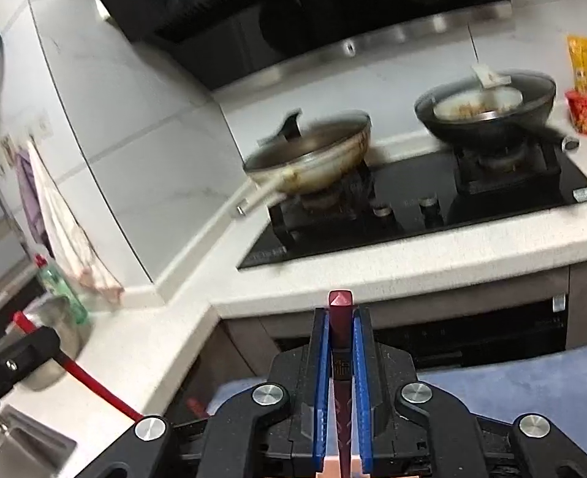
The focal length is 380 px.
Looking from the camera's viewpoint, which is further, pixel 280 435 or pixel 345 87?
pixel 345 87

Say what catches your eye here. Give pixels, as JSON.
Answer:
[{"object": "dark red chopstick", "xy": [340, 404]}]

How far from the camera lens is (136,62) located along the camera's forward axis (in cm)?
83.5

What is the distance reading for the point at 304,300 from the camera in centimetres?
67.7

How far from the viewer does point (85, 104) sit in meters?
0.691

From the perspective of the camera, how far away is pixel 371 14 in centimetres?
80.6

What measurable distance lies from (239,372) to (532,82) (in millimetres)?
904

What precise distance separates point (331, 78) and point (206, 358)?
80.7 cm

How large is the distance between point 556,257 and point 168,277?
2.560 ft

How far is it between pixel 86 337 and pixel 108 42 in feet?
2.357

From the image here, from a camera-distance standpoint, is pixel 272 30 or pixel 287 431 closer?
pixel 287 431

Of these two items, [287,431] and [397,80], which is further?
[397,80]

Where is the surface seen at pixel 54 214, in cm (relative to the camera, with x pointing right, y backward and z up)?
(-54.3, -73.5, 4.9)

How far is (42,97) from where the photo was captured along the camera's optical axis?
2.093ft

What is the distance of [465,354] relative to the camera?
658 millimetres

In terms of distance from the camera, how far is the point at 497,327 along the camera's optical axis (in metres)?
0.607

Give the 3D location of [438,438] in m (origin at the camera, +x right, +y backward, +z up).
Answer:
(0.026, -0.060, -0.038)

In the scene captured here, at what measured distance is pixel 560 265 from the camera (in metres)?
0.506
